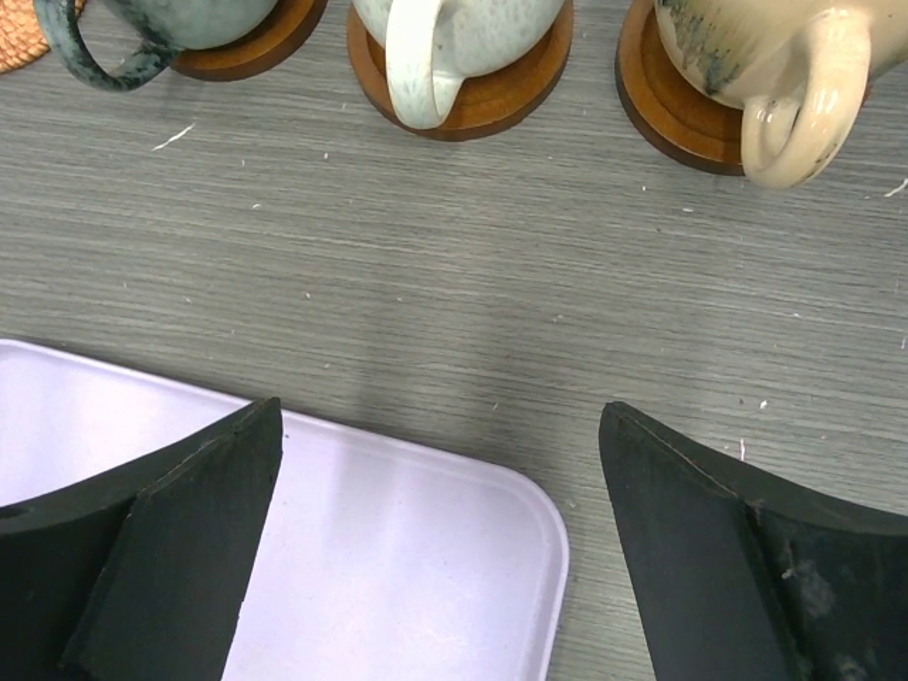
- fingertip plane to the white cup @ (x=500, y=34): 6 inches.
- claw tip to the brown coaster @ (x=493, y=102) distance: 7 inches.
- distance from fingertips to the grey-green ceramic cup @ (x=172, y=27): 9 inches.
